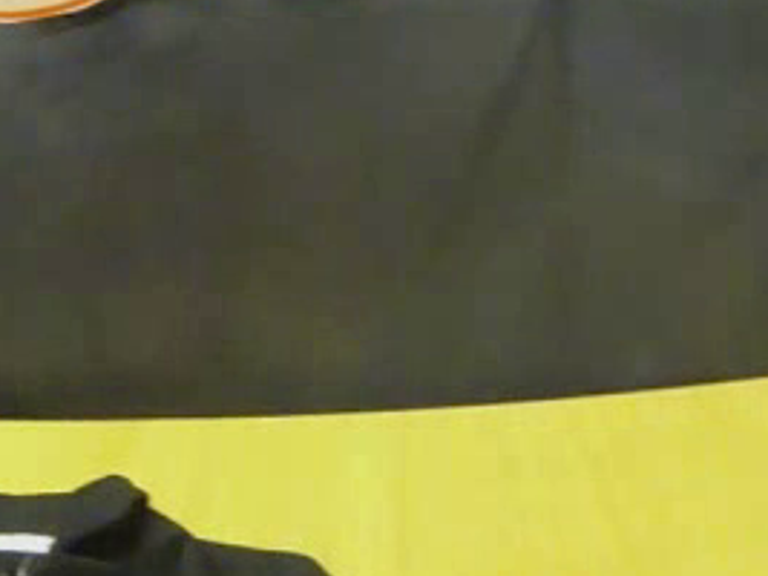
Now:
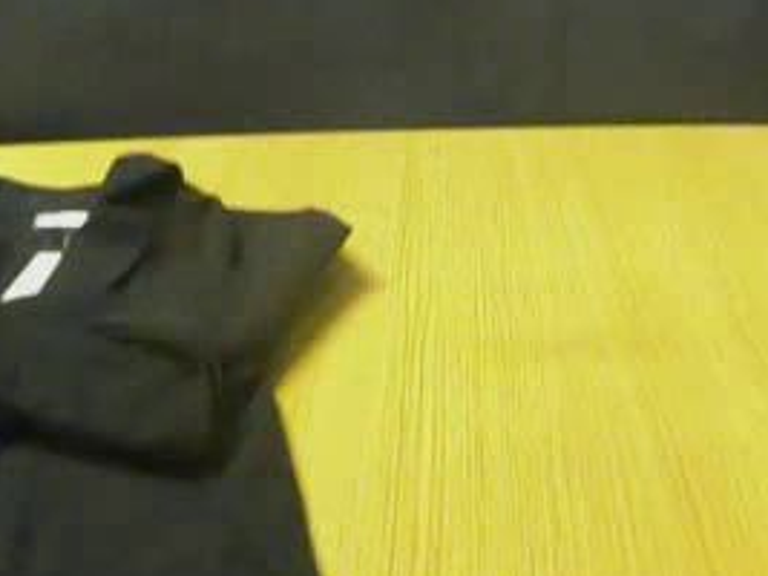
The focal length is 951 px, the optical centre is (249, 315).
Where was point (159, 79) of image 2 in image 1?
[118, 357]
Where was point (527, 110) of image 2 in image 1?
[526, 378]
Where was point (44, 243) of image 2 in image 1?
out of view
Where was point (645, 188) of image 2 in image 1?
[670, 492]
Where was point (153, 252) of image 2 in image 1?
out of view
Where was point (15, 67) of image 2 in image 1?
out of view
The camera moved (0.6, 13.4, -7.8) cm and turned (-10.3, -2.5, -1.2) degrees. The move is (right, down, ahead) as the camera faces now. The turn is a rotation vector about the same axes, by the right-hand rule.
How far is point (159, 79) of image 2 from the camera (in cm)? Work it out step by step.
Match in image 1: (118, 357)
Lens distortion: too large to triangulate
Estimated depth ≈ 83.6 cm
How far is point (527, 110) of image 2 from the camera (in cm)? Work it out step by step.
Match in image 1: (526, 378)
Lens distortion: too large to triangulate
Estimated depth ≈ 79.6 cm
